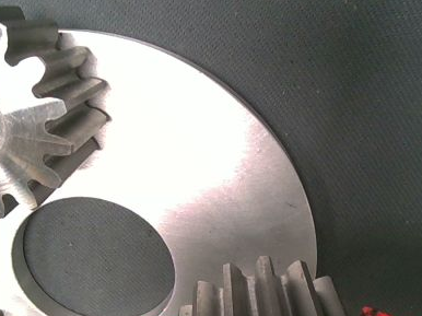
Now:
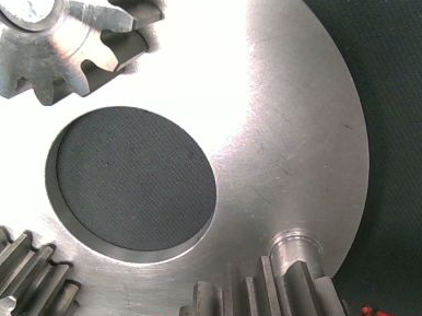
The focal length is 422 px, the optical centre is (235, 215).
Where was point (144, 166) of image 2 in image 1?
[106, 245]
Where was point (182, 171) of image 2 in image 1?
[142, 247]
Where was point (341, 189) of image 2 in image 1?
[292, 260]
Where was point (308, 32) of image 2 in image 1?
[247, 124]
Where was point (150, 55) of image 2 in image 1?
[101, 151]
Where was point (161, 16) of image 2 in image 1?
[108, 119]
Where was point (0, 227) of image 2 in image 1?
out of view
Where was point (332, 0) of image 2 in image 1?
[268, 93]
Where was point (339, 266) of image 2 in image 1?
out of view
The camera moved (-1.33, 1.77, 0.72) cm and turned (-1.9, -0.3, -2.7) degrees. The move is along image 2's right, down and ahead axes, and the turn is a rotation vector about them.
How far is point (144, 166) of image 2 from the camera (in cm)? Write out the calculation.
In image 1: (106, 245)
Lens distortion: small
Without the rotation = (106, 245) rotated by (1.9, 0.3, 2.7) degrees = (108, 225)
Disparity in y = 225 − 166 = 59 px
Pixels from centre = 225 − 215 = 10 px
Depth = (focal length × move down − pixels from centre × move ahead) ÷ disparity = (422 × 1.77 − 10 × 0.72) ÷ 59 = (746.94 − 7.2) ÷ 59 = 739.74 ÷ 59 = 12.5 cm
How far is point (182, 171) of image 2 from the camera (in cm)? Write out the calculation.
In image 1: (142, 247)
Lens distortion: small
Without the rotation = (142, 247) rotated by (1.9, 0.3, 2.7) degrees = (143, 229)
Disparity in y = 229 − 171 = 58 px
Pixels from centre = 229 − 215 = 14 px
Depth = (focal length × move down − pixels from centre × move ahead) ÷ disparity = (422 × 1.77 − 14 × 0.72) ÷ 58 = (746.94 − 10.08) ÷ 58 = 736.86 ÷ 58 = 12.7 cm
